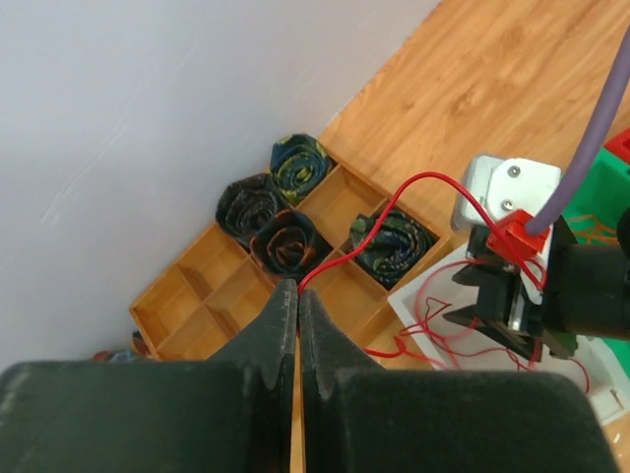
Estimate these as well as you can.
Prompt: Tell me the width of the plaid cloth at pixel (300, 160) in the real world.
Response: 7.9 centimeters

Prompt: Say how far the wooden divided box at pixel (208, 295) is from the plaid cloth at pixel (300, 160).
Response: 21.9 centimeters

